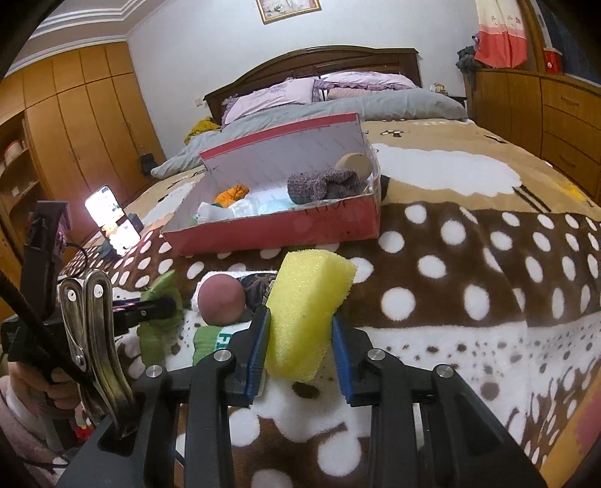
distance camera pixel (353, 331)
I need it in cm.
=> 9.0
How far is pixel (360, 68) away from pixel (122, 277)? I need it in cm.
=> 218.6
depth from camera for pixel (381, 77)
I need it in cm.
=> 116.4
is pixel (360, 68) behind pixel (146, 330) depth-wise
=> yes
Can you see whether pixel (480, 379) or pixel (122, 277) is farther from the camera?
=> pixel (122, 277)
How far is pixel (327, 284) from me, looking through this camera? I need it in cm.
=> 10.5
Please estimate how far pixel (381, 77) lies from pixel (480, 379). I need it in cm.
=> 171.0
